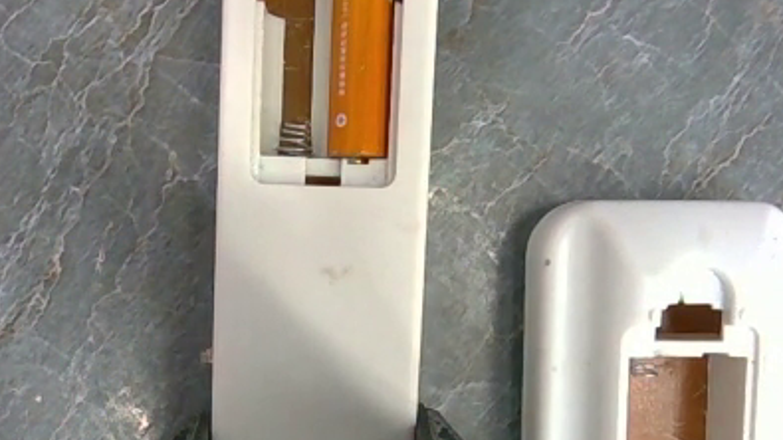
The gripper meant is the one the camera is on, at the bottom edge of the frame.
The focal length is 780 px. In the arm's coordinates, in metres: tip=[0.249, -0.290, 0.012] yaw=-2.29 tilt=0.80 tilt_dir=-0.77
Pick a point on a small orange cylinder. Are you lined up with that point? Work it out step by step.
Small orange cylinder: pixel (359, 108)
Spot straight below the gripper: (313, 434)
Gap right in the image ≈ 0.008 m
Gap up in the image ≈ 0.058 m
Image right, in the arm's axes = (cos(yaw), sin(yaw)) = (cos(-2.29), sin(-2.29)) = (-0.659, -0.752)
Image up, in the arm's axes = (-sin(yaw), cos(yaw)) = (0.752, -0.659)
Move = gap right * image right + gap up * image up = 0.008 * (-0.659, -0.752) + 0.058 * (0.752, -0.659) = (0.038, -0.044) m
Goal = tip + move = (0.249, -0.290) + (0.038, -0.044) = (0.287, -0.334) m
Distance to move = sqrt(0.038^2 + (-0.044)^2) = 0.058 m
Lined up (within 0.02 m)? 0.058 >= 0.02, so no
